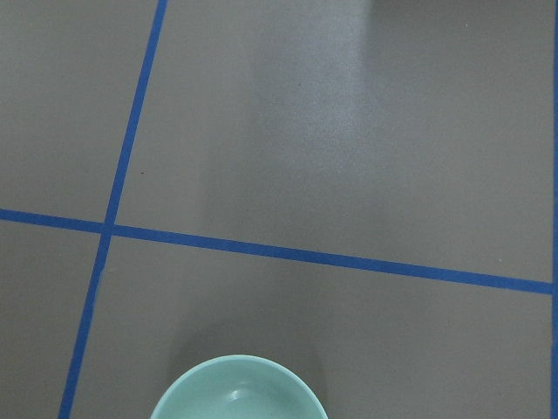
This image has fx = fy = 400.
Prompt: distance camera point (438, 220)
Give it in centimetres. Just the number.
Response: 36.2

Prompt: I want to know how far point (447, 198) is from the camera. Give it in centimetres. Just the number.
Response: 36.5

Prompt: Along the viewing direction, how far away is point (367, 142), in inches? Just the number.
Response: 14.9

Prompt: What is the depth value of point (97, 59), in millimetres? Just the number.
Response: 409

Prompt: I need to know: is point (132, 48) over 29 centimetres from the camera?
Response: yep

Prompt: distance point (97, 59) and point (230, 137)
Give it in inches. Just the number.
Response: 6.4

